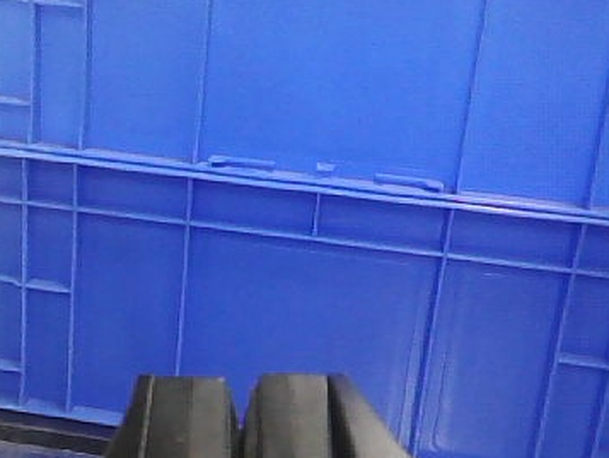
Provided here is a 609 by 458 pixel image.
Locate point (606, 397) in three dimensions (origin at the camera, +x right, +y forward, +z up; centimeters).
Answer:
(16.0, 47.3, -9.0)

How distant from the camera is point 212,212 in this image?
463 millimetres

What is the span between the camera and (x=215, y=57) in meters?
0.444

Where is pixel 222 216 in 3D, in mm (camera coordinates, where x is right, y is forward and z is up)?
(-45, 464, 7)

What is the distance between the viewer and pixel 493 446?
49.1cm

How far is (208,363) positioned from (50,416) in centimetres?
10.3

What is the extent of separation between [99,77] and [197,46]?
57mm

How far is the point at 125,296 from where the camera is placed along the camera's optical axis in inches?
18.99

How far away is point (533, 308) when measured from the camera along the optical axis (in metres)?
0.466

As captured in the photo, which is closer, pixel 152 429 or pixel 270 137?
pixel 152 429

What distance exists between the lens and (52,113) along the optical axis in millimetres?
459

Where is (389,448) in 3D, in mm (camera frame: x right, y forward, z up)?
(9, 95, -24)

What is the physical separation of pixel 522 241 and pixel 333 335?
4.48 inches

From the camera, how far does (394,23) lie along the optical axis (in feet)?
1.419

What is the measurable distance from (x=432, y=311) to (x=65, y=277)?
20.8 cm

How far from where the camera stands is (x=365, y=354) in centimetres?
48.2

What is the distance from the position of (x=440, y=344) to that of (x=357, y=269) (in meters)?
0.062

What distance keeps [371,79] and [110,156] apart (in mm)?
146

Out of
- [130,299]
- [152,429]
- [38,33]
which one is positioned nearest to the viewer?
[152,429]

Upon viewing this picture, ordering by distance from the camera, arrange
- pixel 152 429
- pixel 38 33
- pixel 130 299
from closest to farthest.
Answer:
pixel 152 429, pixel 38 33, pixel 130 299

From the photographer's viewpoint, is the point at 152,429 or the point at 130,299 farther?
the point at 130,299

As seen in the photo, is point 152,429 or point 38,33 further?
point 38,33

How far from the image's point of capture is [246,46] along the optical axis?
441 millimetres
